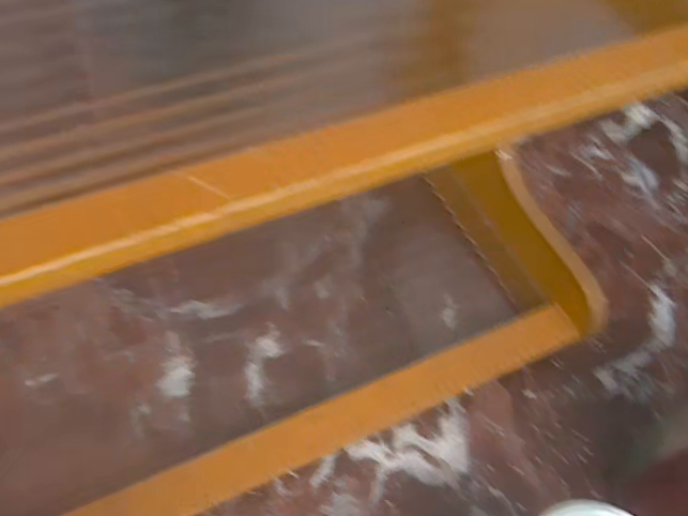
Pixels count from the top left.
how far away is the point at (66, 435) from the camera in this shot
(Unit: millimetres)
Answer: Approximately 297 millimetres.
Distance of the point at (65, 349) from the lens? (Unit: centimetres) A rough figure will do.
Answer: 32 centimetres.
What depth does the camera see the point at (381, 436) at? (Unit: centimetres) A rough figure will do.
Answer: Roughly 36 centimetres from the viewpoint.
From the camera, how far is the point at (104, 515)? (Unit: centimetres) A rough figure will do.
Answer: It's 27 centimetres away.
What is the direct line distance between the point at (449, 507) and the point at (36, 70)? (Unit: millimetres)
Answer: Around 263 millimetres, point to point.
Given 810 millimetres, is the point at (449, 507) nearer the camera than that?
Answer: yes
